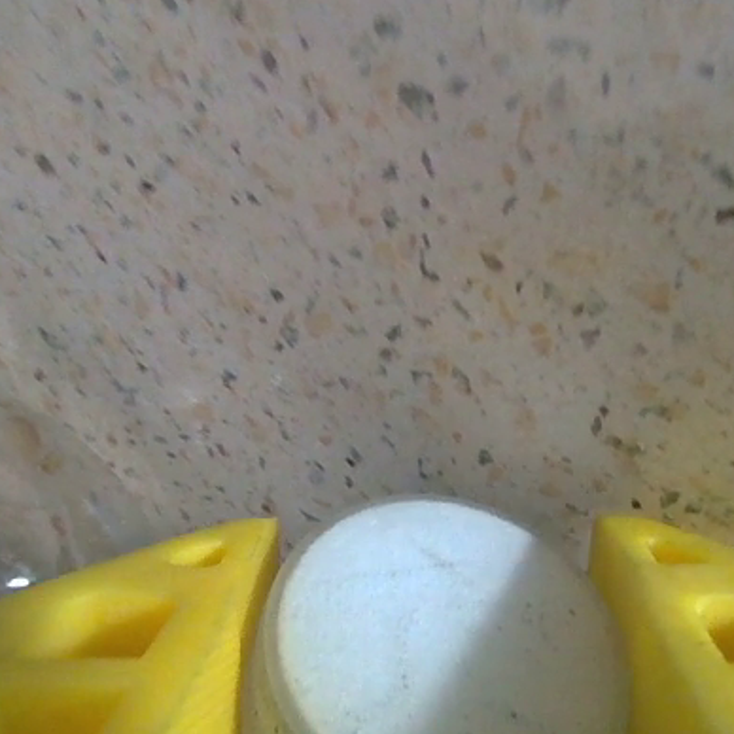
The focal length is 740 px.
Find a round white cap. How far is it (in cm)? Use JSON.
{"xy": [434, 632], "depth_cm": 7.5}
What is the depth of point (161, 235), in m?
0.112
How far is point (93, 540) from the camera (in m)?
0.163
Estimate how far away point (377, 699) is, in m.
0.070
